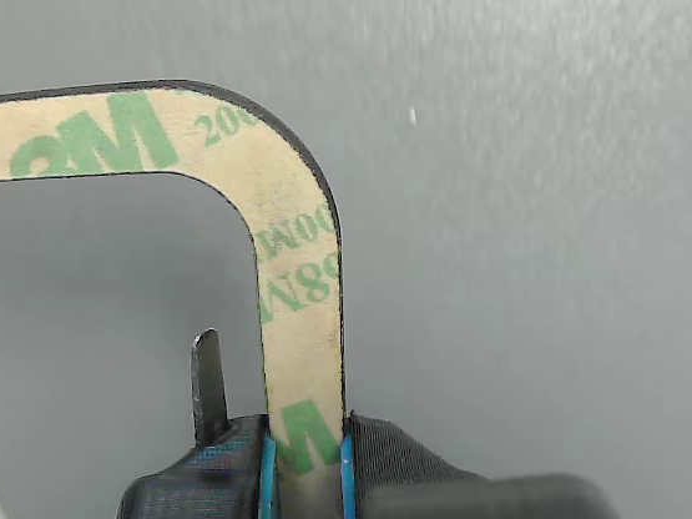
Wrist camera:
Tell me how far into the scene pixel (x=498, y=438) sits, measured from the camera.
approx. 21 cm
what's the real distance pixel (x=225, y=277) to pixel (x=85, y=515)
approx. 9 cm
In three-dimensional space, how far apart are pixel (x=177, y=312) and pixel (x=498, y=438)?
approx. 9 cm
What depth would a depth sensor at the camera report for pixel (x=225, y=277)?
approx. 20 cm
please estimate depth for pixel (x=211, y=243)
approx. 20 cm
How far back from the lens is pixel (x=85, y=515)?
approx. 23 cm
